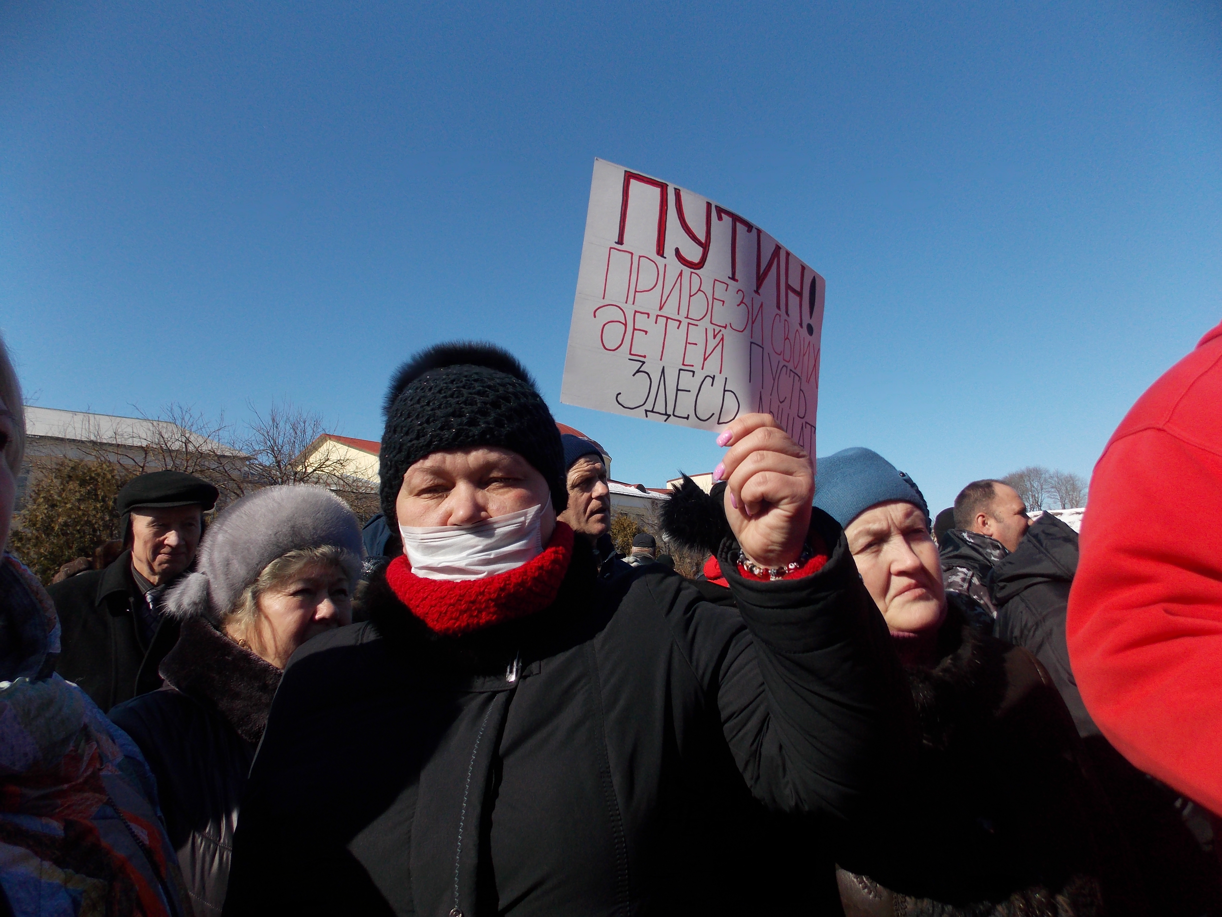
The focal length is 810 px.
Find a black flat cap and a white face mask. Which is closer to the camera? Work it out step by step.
Black flat cap: pixel (165, 492), depth ≈ 209.7 cm
White face mask: pixel (474, 545), depth ≈ 95.9 cm
Depths: 95.9 < 209.7
Answer: white face mask
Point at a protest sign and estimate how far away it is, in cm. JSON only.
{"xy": [689, 313], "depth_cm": 98.0}
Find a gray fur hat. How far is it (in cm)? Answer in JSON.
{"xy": [262, 545], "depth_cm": 129.9}
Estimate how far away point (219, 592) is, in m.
1.29
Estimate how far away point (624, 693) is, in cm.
82.9
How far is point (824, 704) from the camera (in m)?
0.72
